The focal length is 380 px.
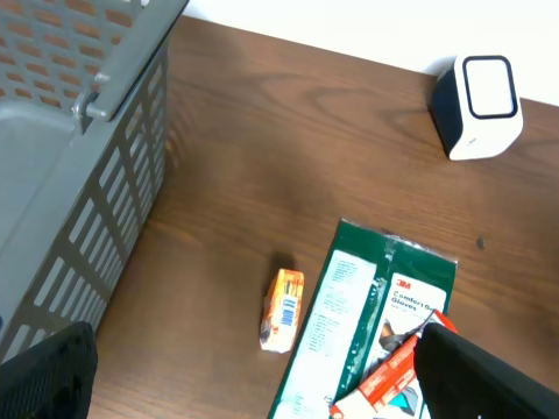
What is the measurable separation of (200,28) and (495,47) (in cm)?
42.5

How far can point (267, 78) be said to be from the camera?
1.790ft

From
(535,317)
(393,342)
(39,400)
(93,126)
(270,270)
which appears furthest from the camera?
(535,317)

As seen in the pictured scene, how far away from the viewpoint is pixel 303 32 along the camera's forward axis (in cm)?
57.3

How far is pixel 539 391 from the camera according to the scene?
0.065 meters

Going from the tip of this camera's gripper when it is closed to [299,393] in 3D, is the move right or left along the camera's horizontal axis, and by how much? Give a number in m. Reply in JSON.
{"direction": "right", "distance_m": 0.027}

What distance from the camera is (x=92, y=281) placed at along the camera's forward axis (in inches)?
10.41

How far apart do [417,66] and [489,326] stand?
388 mm

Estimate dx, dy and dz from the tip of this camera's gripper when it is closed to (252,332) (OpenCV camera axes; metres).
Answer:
(-0.022, 0.096, 0.303)

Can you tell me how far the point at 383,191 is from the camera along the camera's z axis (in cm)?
50.0

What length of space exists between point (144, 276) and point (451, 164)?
42.8cm

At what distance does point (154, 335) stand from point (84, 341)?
0.314 m

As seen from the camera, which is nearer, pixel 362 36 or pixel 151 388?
pixel 151 388

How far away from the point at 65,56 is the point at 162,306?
0.875 ft

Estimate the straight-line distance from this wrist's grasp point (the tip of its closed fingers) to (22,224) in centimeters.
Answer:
10.7

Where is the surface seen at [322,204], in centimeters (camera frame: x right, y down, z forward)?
(5.2, -0.6, 47.6)

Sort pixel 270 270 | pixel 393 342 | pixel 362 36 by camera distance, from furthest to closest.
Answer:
pixel 362 36 > pixel 270 270 > pixel 393 342

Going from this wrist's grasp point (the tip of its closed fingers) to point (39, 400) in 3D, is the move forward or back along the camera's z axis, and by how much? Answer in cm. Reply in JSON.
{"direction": "back", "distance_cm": 2.3}

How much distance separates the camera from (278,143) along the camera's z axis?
50.3 cm

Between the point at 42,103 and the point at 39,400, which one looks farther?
the point at 42,103

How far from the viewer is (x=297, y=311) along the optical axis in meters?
0.365

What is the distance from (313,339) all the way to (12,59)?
0.430m

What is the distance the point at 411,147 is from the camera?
1.767 feet

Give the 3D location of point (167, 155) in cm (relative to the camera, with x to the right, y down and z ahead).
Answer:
(-14.1, -6.8, 46.5)

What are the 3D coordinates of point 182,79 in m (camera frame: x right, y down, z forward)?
(-0.136, -0.181, 0.518)

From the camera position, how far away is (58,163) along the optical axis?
0.512 feet
